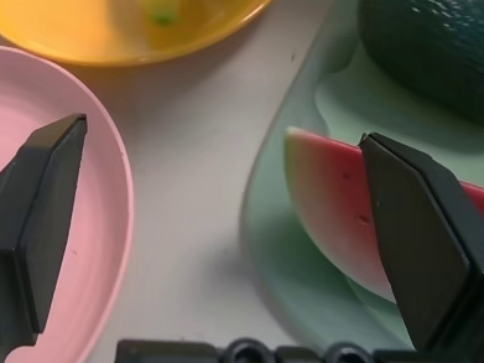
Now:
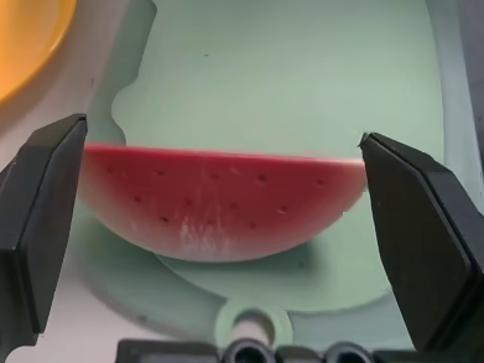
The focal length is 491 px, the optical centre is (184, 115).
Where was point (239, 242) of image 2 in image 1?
hidden
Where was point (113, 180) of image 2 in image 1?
[345, 189]
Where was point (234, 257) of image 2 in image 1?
hidden
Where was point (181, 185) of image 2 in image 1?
hidden
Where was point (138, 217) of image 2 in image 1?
[353, 237]
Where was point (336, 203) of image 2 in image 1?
out of view
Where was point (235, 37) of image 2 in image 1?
hidden
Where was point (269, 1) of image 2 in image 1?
out of view
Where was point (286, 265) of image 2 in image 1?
out of view
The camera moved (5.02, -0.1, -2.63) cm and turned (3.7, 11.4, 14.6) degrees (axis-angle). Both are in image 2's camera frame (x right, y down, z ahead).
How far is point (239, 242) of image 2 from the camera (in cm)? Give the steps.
Match in image 1: hidden, so can't triangulate
Depth by eye ≈ 19.3 cm
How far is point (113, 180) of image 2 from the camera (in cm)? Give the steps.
Match in image 1: (345, 189)
Lens distortion: small
With the camera's turn undone = (345, 189) rotated by (-3.7, -11.4, -14.6) degrees = (261, 188)
Shift in x = 261 - 113 = 148 px
Pixels from centre = 261 - 184 = 77 px
Depth = (focal length · move right - pixels from centre · move ahead) / shift = (491 · 5.02 - 77 · (-2.63)) / 148 = (2464.82 - (-202.51)) / 148 = 2667.33 / 148 = 18.0 cm
